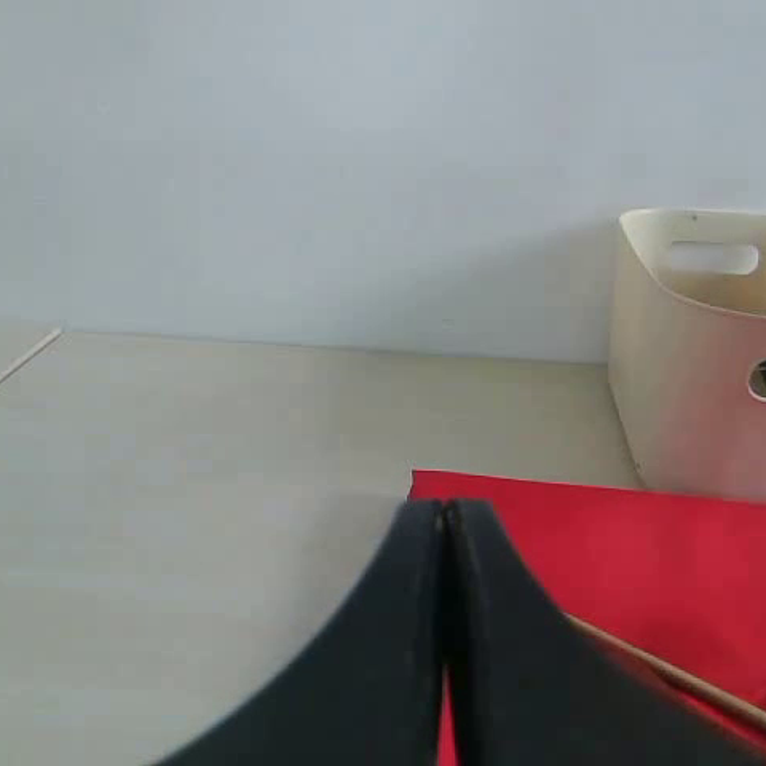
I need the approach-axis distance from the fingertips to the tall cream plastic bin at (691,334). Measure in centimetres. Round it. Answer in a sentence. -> Ignoring sideways offset, the tall cream plastic bin at (691,334) is ahead of the fingertips along the gripper's pointing direction by 32 centimetres.
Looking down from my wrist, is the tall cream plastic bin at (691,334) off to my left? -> no
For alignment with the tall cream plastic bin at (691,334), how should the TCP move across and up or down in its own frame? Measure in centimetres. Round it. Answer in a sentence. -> To center the tall cream plastic bin at (691,334) on the tool axis, the gripper moves 14 centimetres to the right and 8 centimetres down.
